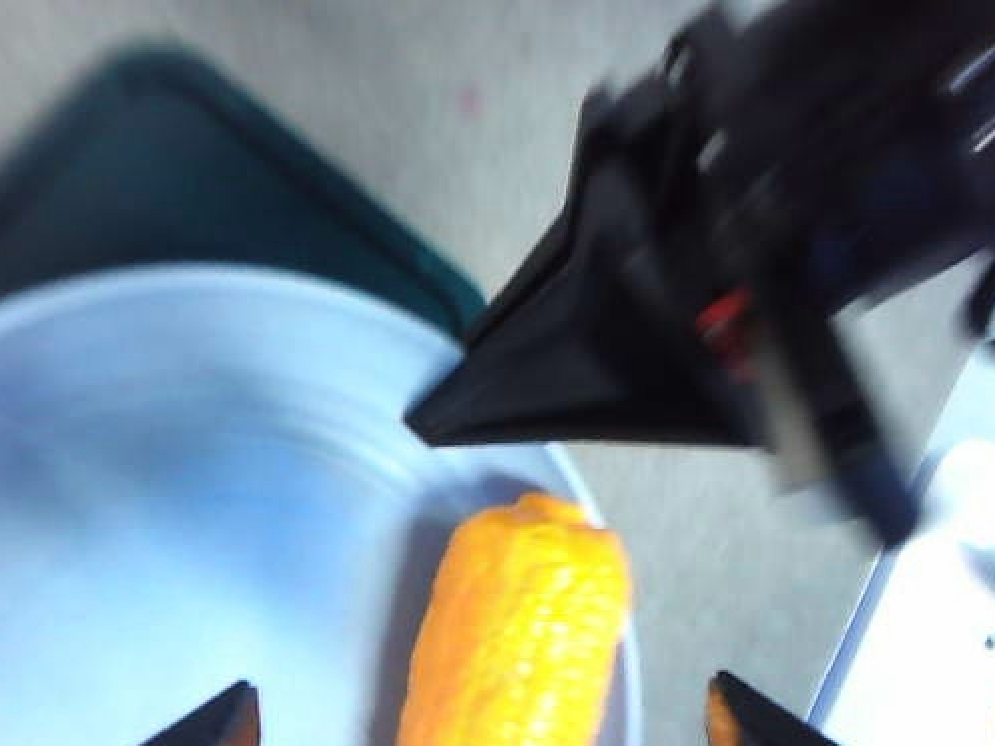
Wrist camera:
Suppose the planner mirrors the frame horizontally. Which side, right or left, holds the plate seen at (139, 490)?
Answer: right
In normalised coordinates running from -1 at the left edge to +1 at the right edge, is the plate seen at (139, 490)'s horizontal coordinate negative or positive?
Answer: negative
